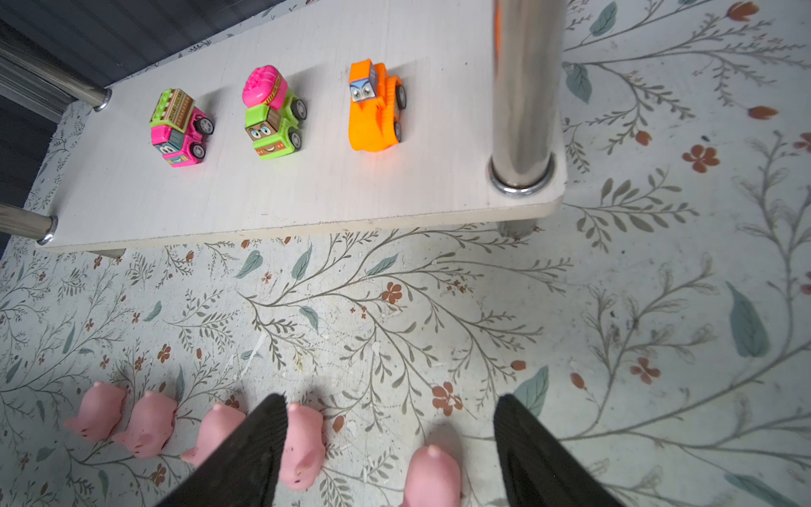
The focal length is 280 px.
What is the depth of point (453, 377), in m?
0.185
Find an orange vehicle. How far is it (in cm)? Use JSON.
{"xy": [376, 88], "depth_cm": 15.5}
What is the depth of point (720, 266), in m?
0.154
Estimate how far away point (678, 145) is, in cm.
17.7
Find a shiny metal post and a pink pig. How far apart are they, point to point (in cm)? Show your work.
Shiny metal post: at (528, 34), depth ≈ 7.2 cm
Pink pig: at (91, 425), depth ≈ 25.8 cm
Offset in the image plane ≈ 36.8 cm
Depth offset = 25.8 - 7.2 = 18.6 cm
Straight-line distance = sqrt(offset in the image plane^2 + depth offset^2) = sqrt(36.8^2 + 18.6^2) = 41.2 cm
